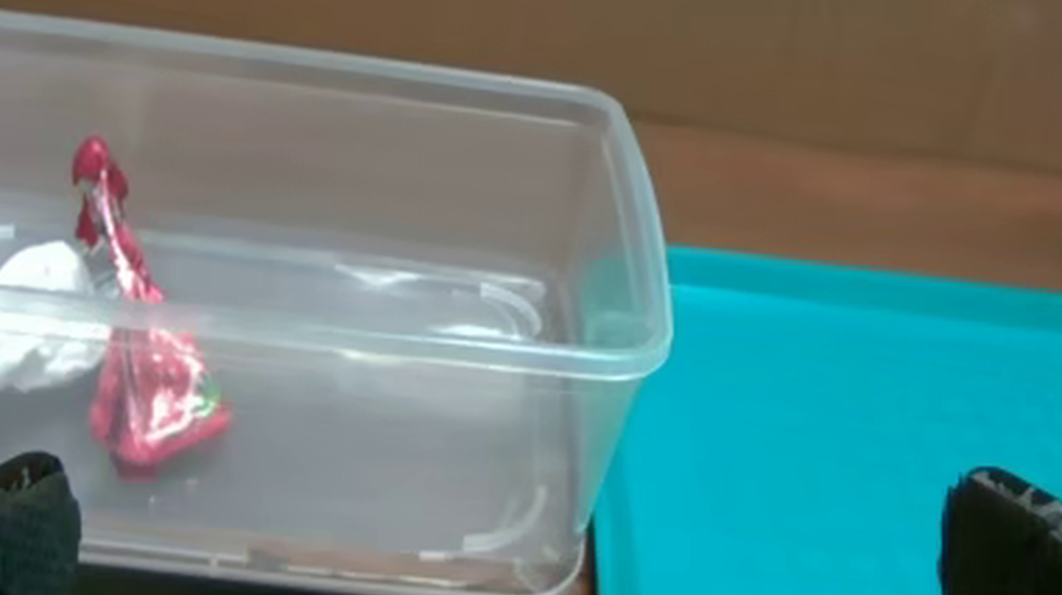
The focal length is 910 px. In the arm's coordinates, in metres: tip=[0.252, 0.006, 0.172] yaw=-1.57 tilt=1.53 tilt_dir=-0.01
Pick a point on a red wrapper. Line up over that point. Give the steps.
Red wrapper: pixel (141, 428)
Where the gripper would land: below the image
Error right in the image ~ -0.102 m
Error up in the image ~ 0.157 m
Image right, in the arm's axes = (cos(yaw), sin(yaw)) = (cos(-1.57), sin(-1.57)) = (0.001, -1.000)
Image up, in the arm's axes = (-sin(yaw), cos(yaw)) = (1.000, 0.001)
Move = error right * image right + error up * image up = -0.102 * (0.001, -1.000) + 0.157 * (1.000, 0.001) = (0.157, 0.102) m
New position = tip + move = (0.252, 0.006) + (0.157, 0.102) = (0.409, 0.108) m
Distance to move = sqrt(0.157**2 + 0.102**2) = 0.187 m
Lined up before moving (within 0.02 m)? 0.187 >= 0.02, so no
